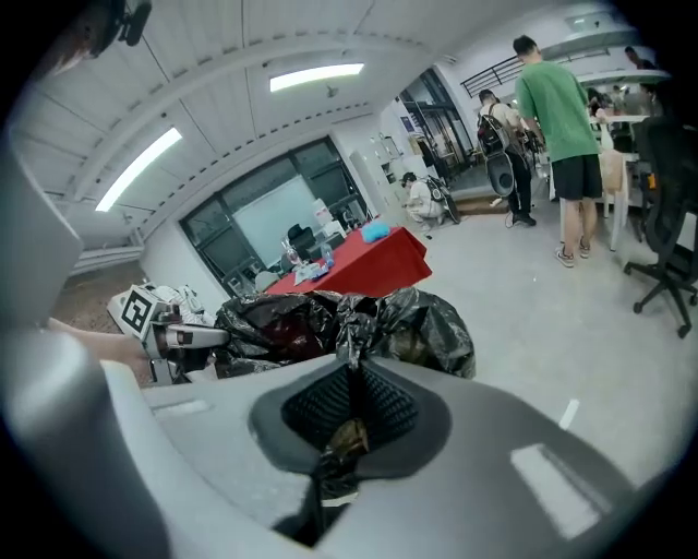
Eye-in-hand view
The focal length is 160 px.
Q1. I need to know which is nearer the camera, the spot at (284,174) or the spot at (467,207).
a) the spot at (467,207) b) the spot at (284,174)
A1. a

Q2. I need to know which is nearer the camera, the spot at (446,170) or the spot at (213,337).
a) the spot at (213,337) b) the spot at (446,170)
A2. a

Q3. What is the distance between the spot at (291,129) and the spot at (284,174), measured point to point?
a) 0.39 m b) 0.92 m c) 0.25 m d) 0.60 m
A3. b

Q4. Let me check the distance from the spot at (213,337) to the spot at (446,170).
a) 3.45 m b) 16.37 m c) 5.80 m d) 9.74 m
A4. c

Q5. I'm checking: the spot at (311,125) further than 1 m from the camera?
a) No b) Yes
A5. b

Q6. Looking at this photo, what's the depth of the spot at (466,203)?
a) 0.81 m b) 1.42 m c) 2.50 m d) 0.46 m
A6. c

